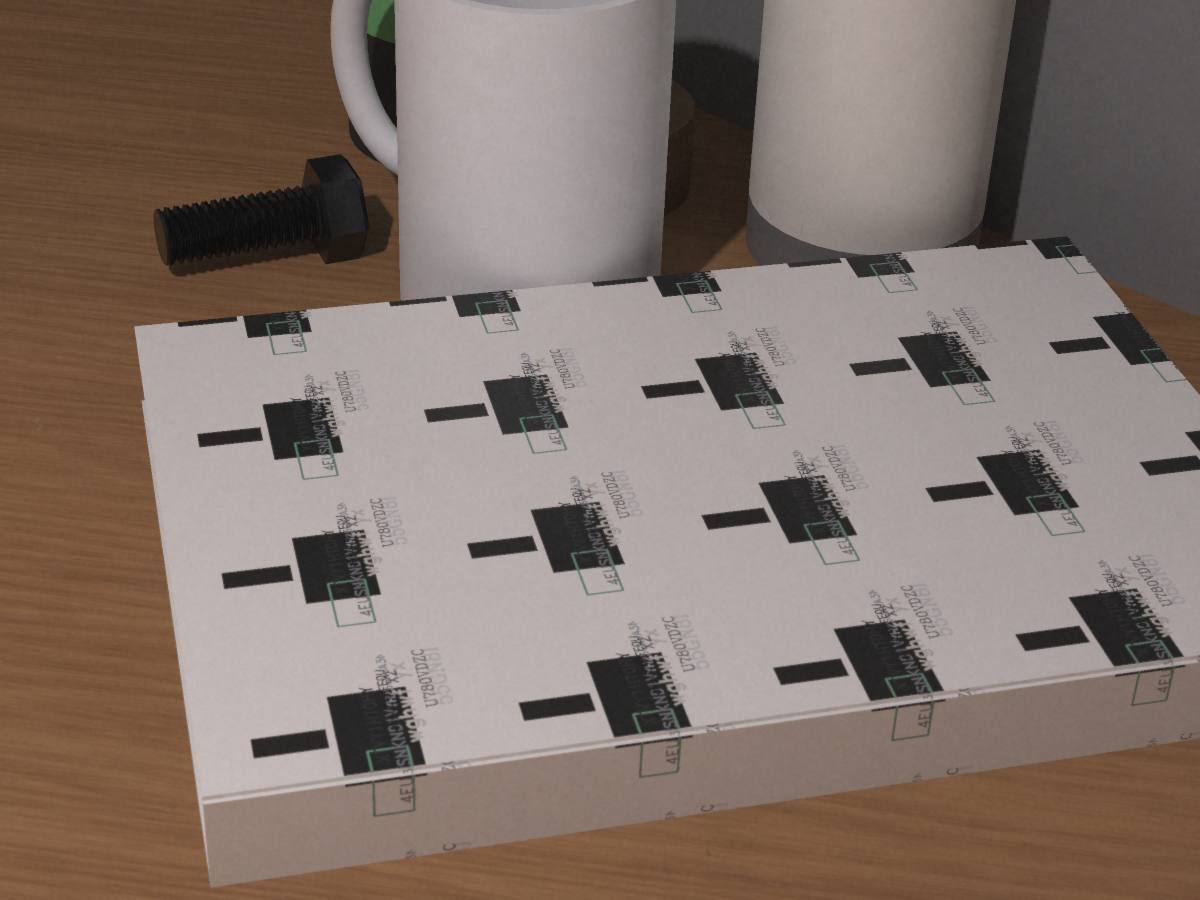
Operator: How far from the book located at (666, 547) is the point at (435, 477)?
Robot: Roughly 2.2 inches.
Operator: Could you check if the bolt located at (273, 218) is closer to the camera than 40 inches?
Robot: yes
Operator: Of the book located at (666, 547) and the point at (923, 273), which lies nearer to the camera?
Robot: I'd say the book located at (666, 547).
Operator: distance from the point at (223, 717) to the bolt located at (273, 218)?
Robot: roughly 8.1 inches
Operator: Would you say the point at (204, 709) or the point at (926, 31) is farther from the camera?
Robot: The point at (926, 31) sits farther back.
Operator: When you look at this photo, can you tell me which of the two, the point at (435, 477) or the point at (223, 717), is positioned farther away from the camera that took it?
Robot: The point at (435, 477) is the more distant one.
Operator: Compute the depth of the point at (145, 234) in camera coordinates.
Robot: The camera is 24.5 inches from the point at (145, 234).
